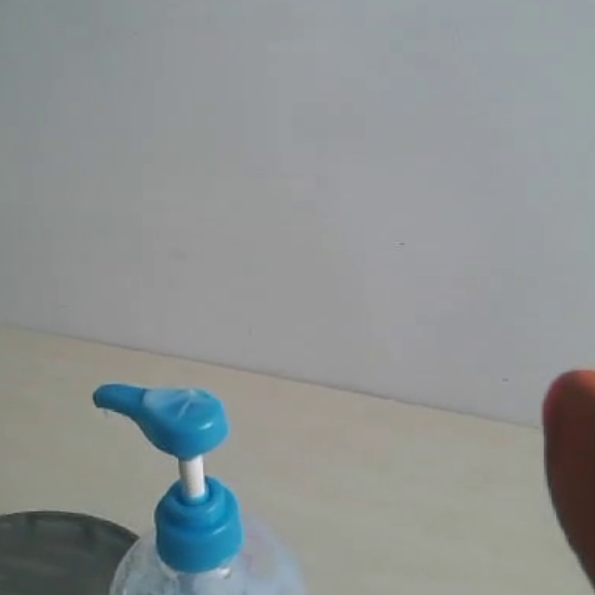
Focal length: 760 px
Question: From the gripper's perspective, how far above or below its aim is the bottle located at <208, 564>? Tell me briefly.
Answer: Estimate: 15.7 centimetres down.

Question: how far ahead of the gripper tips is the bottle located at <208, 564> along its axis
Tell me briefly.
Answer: 13.3 centimetres ahead.

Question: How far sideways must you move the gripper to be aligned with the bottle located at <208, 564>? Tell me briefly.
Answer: 1.2 centimetres left, approximately.

